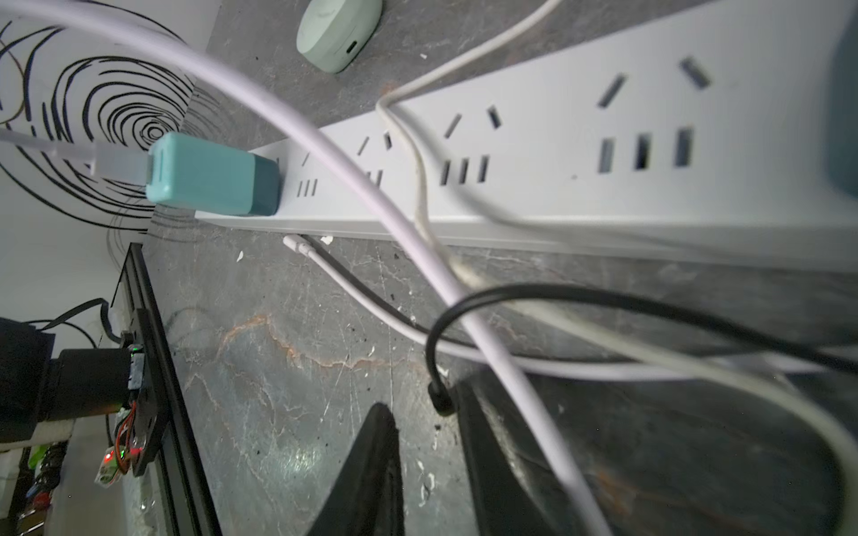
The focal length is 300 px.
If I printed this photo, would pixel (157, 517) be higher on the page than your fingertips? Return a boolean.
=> False.
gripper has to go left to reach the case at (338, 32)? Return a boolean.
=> True
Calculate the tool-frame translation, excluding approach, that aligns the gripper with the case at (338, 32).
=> Aligning the claw with the case at (338, 32) in the tool frame takes 5.5 cm left and 12.4 cm up.
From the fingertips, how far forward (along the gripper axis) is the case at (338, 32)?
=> Along where the gripper points, the separation between its tips and the case at (338, 32) is 15.4 cm.
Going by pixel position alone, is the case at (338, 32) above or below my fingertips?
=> The case at (338, 32) appears above the fingertips in the image.
